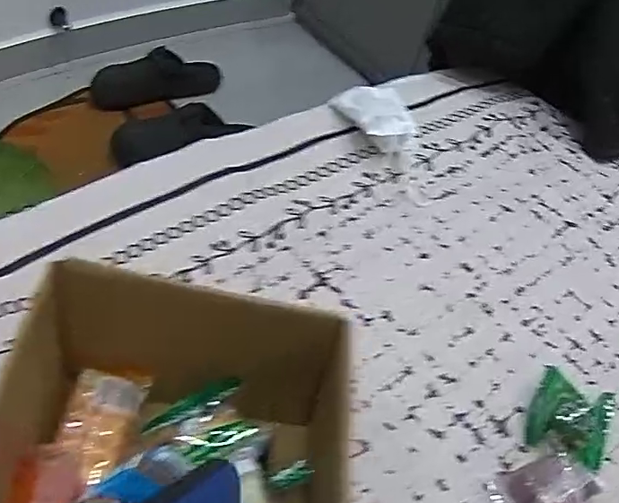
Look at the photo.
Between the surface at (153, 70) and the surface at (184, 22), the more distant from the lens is the surface at (184, 22).
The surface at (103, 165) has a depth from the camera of 118.4 centimeters.
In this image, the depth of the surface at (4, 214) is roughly 105.8 centimeters.
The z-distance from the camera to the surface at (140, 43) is 150.0 centimeters.
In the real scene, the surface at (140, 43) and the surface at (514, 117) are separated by 111.2 centimeters, point to point.
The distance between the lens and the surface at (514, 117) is 64.3 centimeters.
